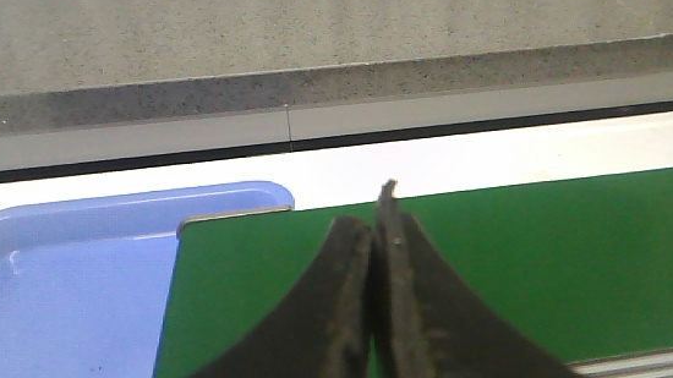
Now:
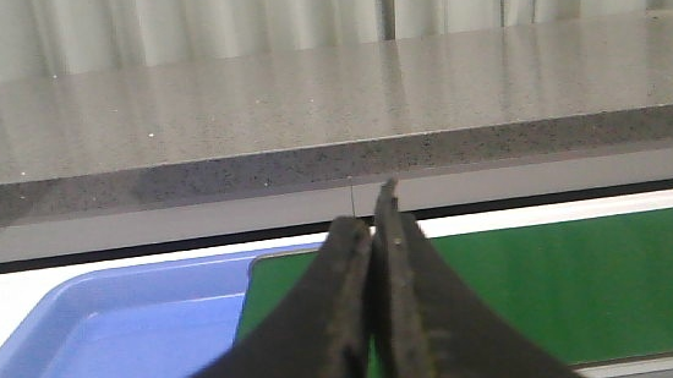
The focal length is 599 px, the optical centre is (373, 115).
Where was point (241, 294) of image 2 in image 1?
[172, 232]
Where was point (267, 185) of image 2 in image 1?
[197, 111]
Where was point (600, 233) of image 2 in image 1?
[532, 202]
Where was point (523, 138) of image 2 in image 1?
[466, 71]
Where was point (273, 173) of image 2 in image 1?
[203, 99]
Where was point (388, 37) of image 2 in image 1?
out of view
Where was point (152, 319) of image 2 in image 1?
[79, 260]
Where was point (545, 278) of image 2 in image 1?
[475, 260]
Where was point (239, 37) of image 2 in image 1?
out of view
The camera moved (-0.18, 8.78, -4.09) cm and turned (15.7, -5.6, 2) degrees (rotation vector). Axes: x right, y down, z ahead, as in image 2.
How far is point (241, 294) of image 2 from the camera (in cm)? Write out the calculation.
Same point in image 1: (172, 232)
Lens distortion: small
With the camera's turn undone = (172, 232) rotated by (-15.7, 5.6, -2) degrees = (227, 417)
Parallax in y = 417 - 294 = 123 px
Pixels from centre = 417 - 115 = 302 px
Depth = (focal length * move down - pixels from centre * move ahead) / parallax = (599 * 8.78 - 302 * (-4.09)) / 123 = (5259.22 - (-1235.18)) / 123 = 6494.4 / 123 = 52.8 cm
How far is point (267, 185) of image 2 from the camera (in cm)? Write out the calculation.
Same point in image 1: (197, 111)
Lens distortion: small
With the camera's turn undone = (197, 111) rotated by (-15.7, 5.6, -2) degrees = (257, 283)
Parallax in y = 283 - 185 = 98 px
Pixels from centre = 283 - 115 = 168 px
Depth = (focal length * move down - pixels from centre * move ahead) / parallax = (599 * 8.78 - 168 * (-4.09)) / 98 = (5259.22 - (-687.12)) / 98 = 5946.34 / 98 = 60.7 cm
